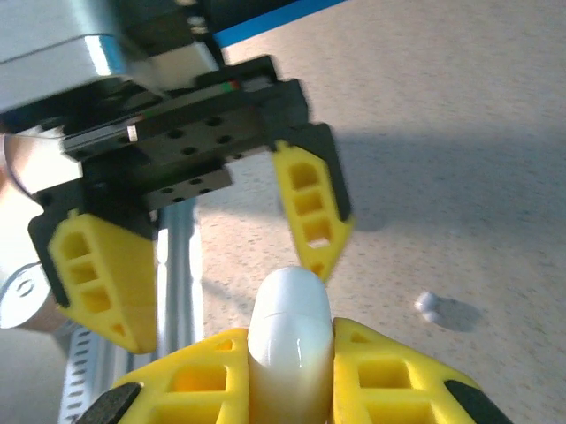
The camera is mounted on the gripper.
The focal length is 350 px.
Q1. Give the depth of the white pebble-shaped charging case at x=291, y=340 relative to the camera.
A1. around 3 inches

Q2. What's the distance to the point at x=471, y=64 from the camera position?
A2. around 18 inches

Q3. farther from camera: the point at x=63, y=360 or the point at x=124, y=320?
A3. the point at x=63, y=360

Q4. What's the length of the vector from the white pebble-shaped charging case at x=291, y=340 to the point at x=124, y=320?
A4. around 4 inches

